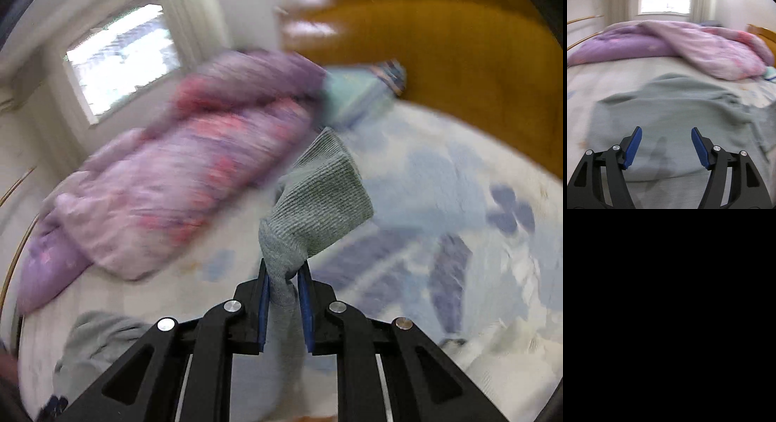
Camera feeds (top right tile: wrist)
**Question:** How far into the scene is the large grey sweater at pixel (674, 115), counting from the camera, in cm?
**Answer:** Around 21.5 cm.

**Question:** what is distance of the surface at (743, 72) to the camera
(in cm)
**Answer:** It's about 38.5 cm away.

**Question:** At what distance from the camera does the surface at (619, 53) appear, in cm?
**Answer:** I'd estimate 42.1 cm.

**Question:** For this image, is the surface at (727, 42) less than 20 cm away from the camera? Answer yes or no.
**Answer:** No.

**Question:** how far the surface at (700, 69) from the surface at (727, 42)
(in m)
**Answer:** Around 0.297 m, point to point.

